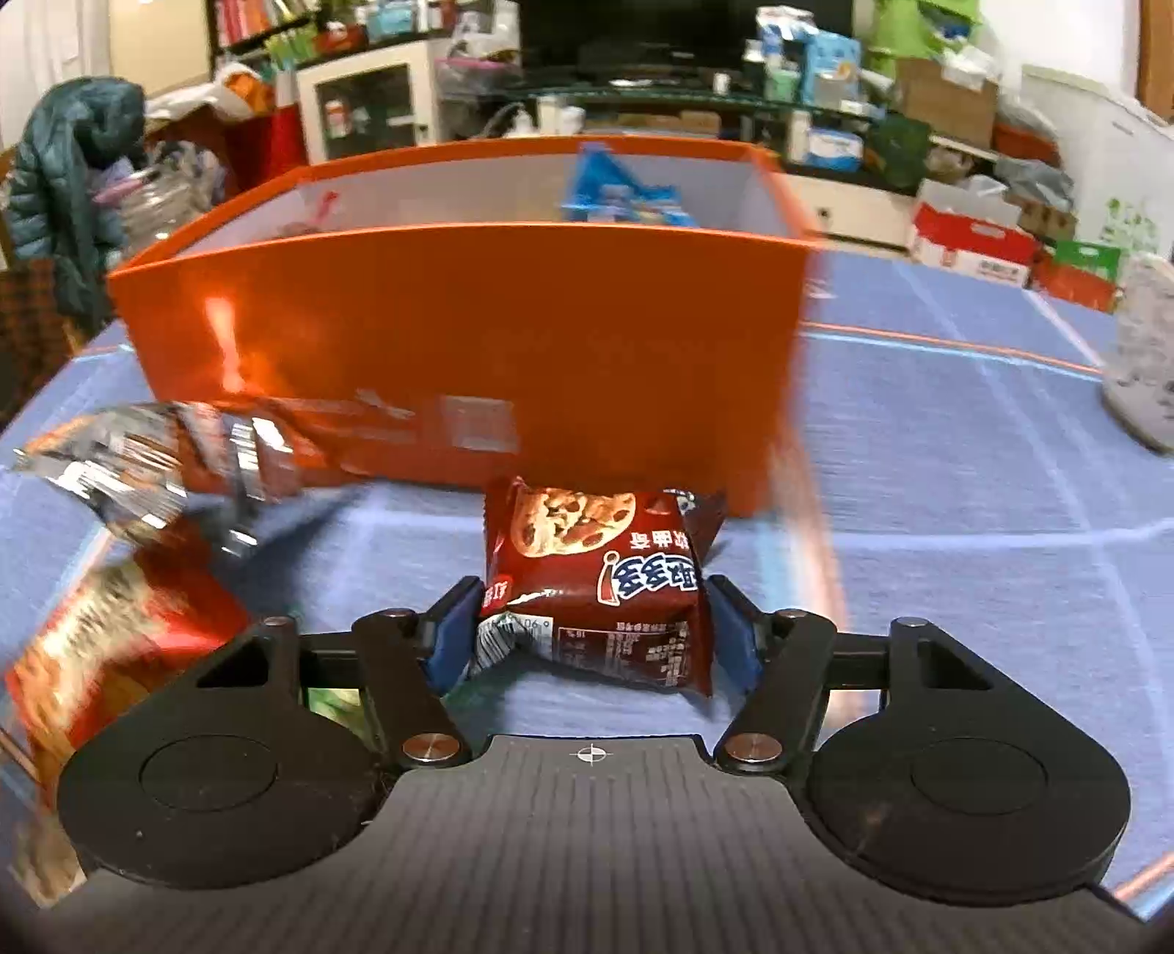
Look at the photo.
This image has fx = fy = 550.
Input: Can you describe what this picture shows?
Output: My gripper is holding a dark red cookie packet in front of an open orange box on a blue cloth, with other snack packets to the left and a cluttered room behind.
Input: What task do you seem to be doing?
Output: I seem to be putting packaged snacks into an open orange box.
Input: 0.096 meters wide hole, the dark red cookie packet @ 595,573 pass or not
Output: Yes.
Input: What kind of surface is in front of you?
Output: A blue cloth with a pattern of lines
